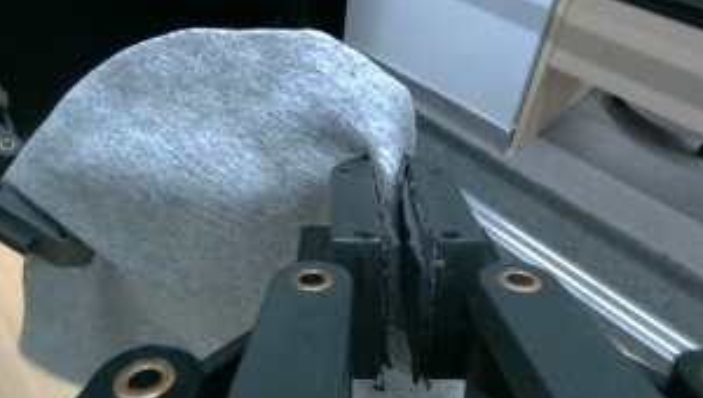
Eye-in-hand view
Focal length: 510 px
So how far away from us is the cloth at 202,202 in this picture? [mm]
approximately 142 mm
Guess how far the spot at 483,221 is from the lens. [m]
approximately 1.396 m
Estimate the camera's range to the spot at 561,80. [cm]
approximately 156.6 cm
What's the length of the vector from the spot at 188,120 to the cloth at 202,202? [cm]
approximately 2.3 cm
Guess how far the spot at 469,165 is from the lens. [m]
approximately 1.562 m
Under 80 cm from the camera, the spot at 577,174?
no
